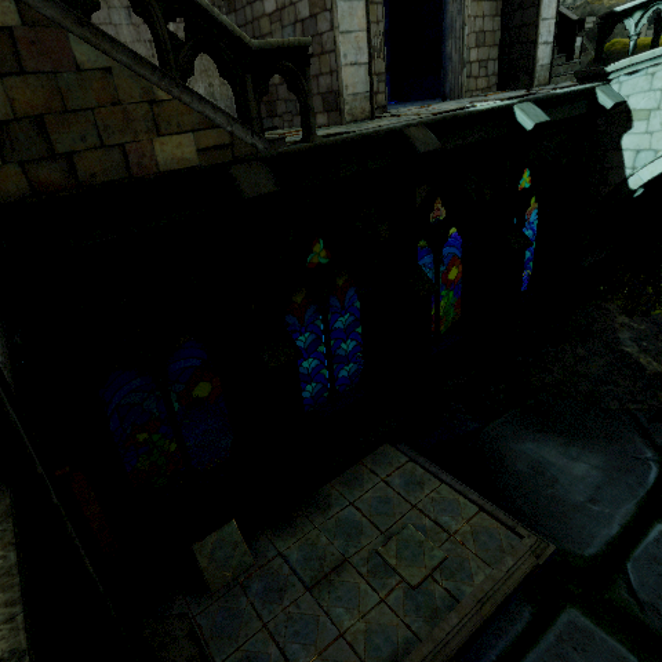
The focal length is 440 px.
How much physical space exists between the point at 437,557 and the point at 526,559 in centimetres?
135

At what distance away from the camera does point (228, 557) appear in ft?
23.7

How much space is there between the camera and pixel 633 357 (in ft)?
37.3

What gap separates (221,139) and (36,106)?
2030mm

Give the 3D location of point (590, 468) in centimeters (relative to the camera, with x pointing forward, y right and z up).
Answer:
(916, 493, -262)

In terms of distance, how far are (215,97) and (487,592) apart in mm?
11371

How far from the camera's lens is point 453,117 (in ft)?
25.6

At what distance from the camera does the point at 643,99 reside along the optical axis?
1059 cm

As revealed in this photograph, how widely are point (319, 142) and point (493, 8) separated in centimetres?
901

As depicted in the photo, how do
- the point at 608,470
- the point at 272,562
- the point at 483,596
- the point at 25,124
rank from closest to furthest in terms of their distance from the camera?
1. the point at 25,124
2. the point at 483,596
3. the point at 272,562
4. the point at 608,470

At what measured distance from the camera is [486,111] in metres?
8.30

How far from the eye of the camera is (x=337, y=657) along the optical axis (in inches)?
244

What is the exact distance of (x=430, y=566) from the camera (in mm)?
7188

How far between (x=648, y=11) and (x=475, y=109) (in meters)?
5.58

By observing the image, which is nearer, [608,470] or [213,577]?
[213,577]

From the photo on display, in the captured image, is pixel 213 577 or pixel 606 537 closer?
pixel 213 577

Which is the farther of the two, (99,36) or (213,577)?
(213,577)

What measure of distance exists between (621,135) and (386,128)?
7548mm

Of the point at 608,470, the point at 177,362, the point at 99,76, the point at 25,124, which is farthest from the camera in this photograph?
the point at 177,362

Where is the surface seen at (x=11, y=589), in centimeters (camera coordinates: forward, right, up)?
(148, -112, -90)

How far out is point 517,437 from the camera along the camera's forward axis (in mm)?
10010

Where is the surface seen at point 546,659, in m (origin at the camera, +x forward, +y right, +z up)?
(6.36, 2.82, -4.36)

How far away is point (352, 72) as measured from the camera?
8.33 meters
